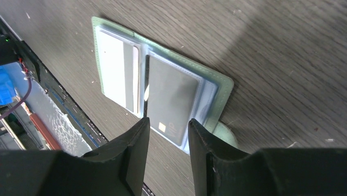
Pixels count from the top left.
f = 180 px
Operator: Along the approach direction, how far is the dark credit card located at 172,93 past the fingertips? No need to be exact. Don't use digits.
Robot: Twenty-four millimetres
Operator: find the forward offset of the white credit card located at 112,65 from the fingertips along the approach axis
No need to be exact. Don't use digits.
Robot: Sixty-nine millimetres
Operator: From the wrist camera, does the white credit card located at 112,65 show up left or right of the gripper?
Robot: Left
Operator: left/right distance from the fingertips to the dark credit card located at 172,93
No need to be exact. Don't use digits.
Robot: Right four millimetres
